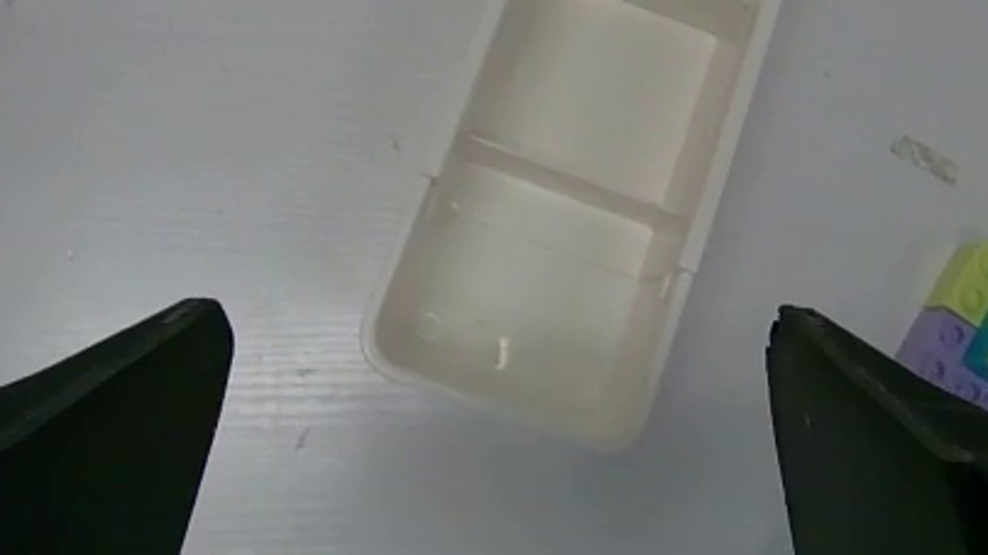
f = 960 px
**Question:** Is the small white container at (x=529, y=301) or the pale green lego at (x=979, y=272) nearer my end effector?
**Answer:** the small white container

**Question:** How far across, left or right, is the purple brick at (x=937, y=343) from the jaws?
**Answer:** right: 16.6 cm

